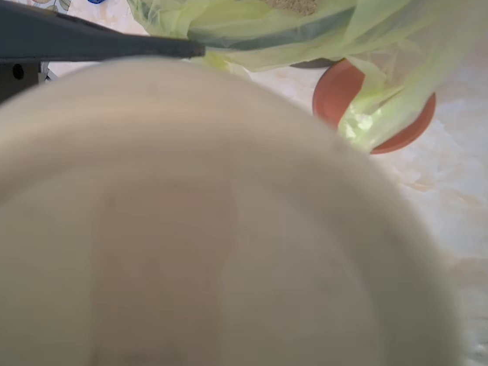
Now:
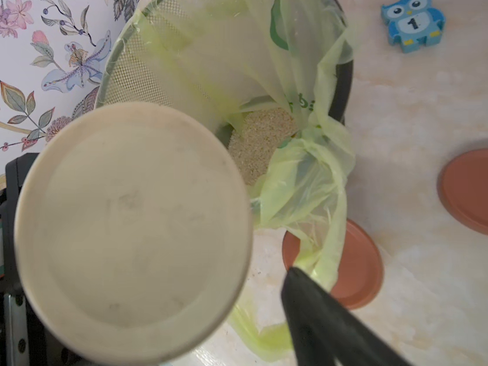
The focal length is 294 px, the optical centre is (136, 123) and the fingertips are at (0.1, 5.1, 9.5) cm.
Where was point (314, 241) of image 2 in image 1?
[387, 77]
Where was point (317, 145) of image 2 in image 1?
out of view
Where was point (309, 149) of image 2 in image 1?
out of view
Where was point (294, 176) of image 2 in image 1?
out of view
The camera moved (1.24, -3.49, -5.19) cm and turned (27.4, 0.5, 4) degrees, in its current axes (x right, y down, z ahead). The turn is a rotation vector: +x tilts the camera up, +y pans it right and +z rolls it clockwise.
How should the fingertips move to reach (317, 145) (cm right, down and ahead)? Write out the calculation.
Match in image 1: out of view, so can't triangulate
Estimated depth: about 17.7 cm
Right of the camera = (x - centre x) * depth / focal length = (317 - 136) * 17.7 / 294 = 10.9 cm
Down from the camera = (y - centre y) * depth / focal length = (145 - 123) * 17.7 / 294 = 1.3 cm
From the fingertips = (right, down, depth) - fingertips = (10.9, 1.3, 17.7) - (0.1, 5.1, 9.5) = (10.8, -3.8, 8.2) cm
Between the fingers? no
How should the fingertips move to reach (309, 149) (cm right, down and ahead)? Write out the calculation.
Match in image 1: out of view, so can't triangulate
Estimated depth: about 18.0 cm
Right of the camera = (x - centre x) * depth / focal length = (309 - 136) * 18.0 / 294 = 10.6 cm
Down from the camera = (y - centre y) * depth / focal length = (149 - 123) * 18.0 / 294 = 1.6 cm
From the fingertips = (right, down, depth) - fingertips = (10.6, 1.6, 18.0) - (0.1, 5.1, 9.5) = (10.5, -3.5, 8.5) cm
Between the fingers? no
